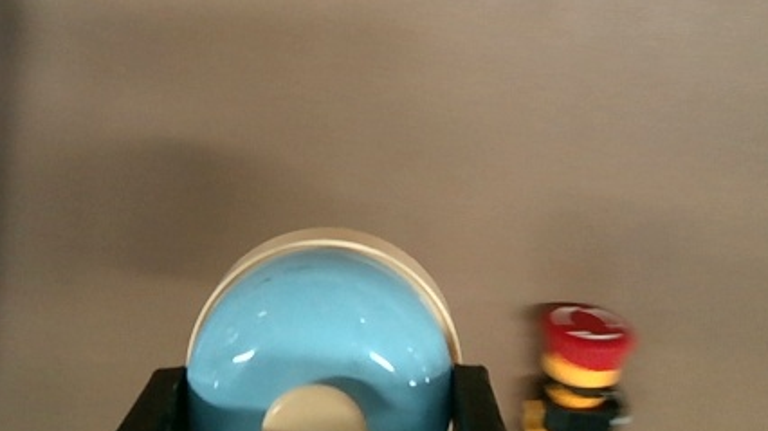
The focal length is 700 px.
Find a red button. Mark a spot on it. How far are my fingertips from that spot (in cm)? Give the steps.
Where the fingertips would meet: pixel (318, 397), depth ≈ 16.4 cm
Red button: pixel (586, 334), depth ≈ 30.2 cm
Ahead = object depth − fingertip depth = 30.2 − 16.4 = 13.8 cm
Right of the fingertips ≈ 10.7 cm
Down from the fingertips ≈ 2.3 cm
Distance = √(ahead² + right² + down²) = √(13.8² + 10.7² + 2.3²) = 17.6 cm
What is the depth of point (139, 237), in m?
0.326
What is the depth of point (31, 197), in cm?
32.4
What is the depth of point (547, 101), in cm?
30.8
